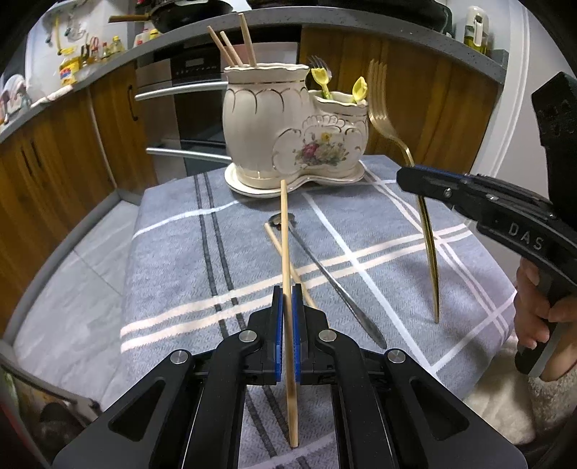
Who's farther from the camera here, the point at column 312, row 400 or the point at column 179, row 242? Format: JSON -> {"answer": "point at column 179, row 242"}
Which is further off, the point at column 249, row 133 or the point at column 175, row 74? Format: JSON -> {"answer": "point at column 175, row 74"}
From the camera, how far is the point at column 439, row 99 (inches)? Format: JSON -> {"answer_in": 12.1}
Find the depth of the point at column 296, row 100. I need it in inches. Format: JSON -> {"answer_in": 7.0}
